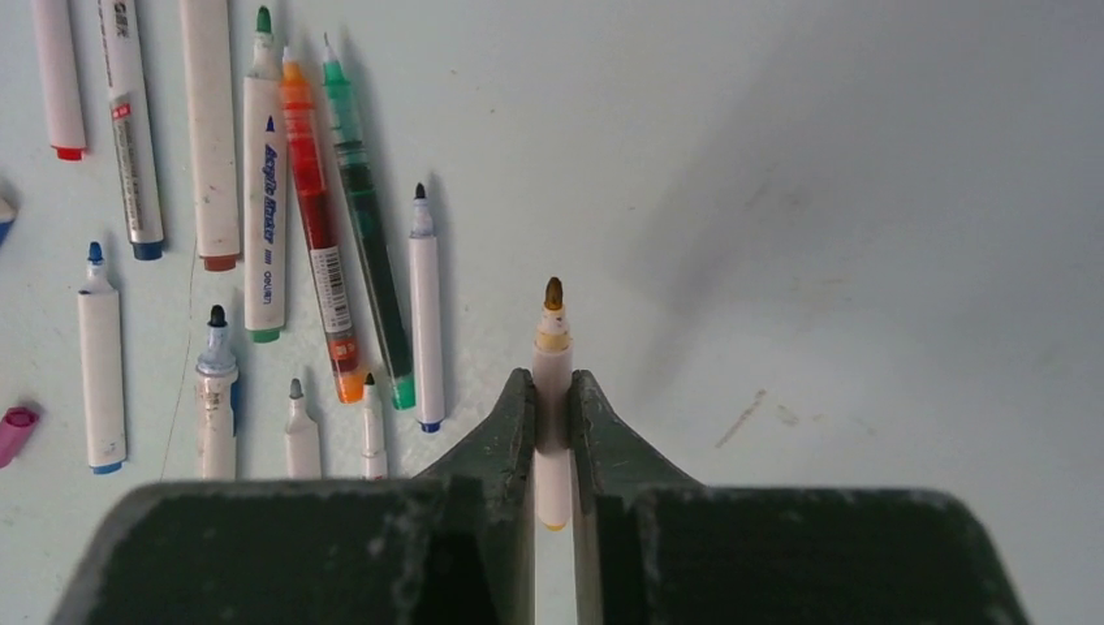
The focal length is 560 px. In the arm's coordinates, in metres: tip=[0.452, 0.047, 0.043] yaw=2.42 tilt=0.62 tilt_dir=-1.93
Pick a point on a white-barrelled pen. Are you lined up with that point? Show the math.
White-barrelled pen: at (553, 335)
Spot straight below the gripper: (583, 335)
Gap right in the picture ≈ 0.005 m, after correcting for the viewing angle (in raw pixels, the point is left of the landing spot)
Gap up in the picture ≈ 0.019 m
Picture right, in the arm's axes = (cos(yaw), sin(yaw)) = (cos(2.42), sin(2.42)) = (-0.751, 0.661)
Picture up, in the arm's axes = (-sin(yaw), cos(yaw)) = (-0.661, -0.751)
Move = gap right × picture right + gap up × picture up = 0.005 × (-0.751, 0.661) + 0.019 × (-0.661, -0.751) = (-0.016, -0.011) m
Goal = tip + move = (0.452, 0.047) + (-0.016, -0.011) = (0.436, 0.036) m
Length of the move = √((-0.016)² + (-0.011)²) = 0.019 m
Lined up (within 0.02 m)? 0.019 < 0.02, so yes
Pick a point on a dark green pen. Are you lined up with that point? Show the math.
Dark green pen: at (362, 201)
Spot straight below the gripper: (583, 335)
Gap right in the picture ≈ -0.071 m
Gap up in the picture ≈ 0.043 m
Picture right, in the arm's axes = (cos(yaw), sin(yaw)) = (cos(2.42), sin(2.42)) = (-0.751, 0.661)
Picture up, in the arm's axes = (-sin(yaw), cos(yaw)) = (-0.661, -0.751)
Move = gap right × picture right + gap up × picture up = -0.071 × (-0.751, 0.661) + 0.043 × (-0.661, -0.751) = (0.025, -0.079) m
Goal = tip + move = (0.452, 0.047) + (0.025, -0.079) = (0.477, -0.032) m
Length of the move = √(0.025² + (-0.079)²) = 0.083 m
Lined up (within 0.02 m)? 0.083 ≥ 0.02, so no
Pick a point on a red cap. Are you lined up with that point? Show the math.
Red cap: at (67, 152)
Spot straight below the gripper: (583, 335)
Gap right in the picture ≈ -0.190 m
Gap up in the picture ≈ 0.059 m
Picture right, in the arm's axes = (cos(yaw), sin(yaw)) = (cos(2.42), sin(2.42)) = (-0.751, 0.661)
Picture up, in the arm's axes = (-sin(yaw), cos(yaw)) = (-0.661, -0.751)
Move = gap right × picture right + gap up × picture up = -0.190 × (-0.751, 0.661) + 0.059 × (-0.661, -0.751) = (0.104, -0.170) m
Goal = tip + move = (0.452, 0.047) + (0.104, -0.170) = (0.556, -0.123) m
Length of the move = √(0.104² + (-0.170)²) = 0.199 m
Lined up (within 0.02 m)? 0.199 ≥ 0.02, so no
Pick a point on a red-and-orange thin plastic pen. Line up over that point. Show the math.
Red-and-orange thin plastic pen: at (327, 272)
Spot straight below the gripper: (583, 335)
Gap right in the picture ≈ -0.087 m
Gap up in the picture ≈ 0.019 m
Picture right, in the arm's axes = (cos(yaw), sin(yaw)) = (cos(2.42), sin(2.42)) = (-0.751, 0.661)
Picture up, in the arm's axes = (-sin(yaw), cos(yaw)) = (-0.661, -0.751)
Move = gap right × picture right + gap up × picture up = -0.087 × (-0.751, 0.661) + 0.019 × (-0.661, -0.751) = (0.053, -0.072) m
Goal = tip + move = (0.452, 0.047) + (0.053, -0.072) = (0.505, -0.025) m
Length of the move = √(0.053² + (-0.072)²) = 0.089 m
Already lined up (within 0.02 m)? 0.089 ≥ 0.02, so no
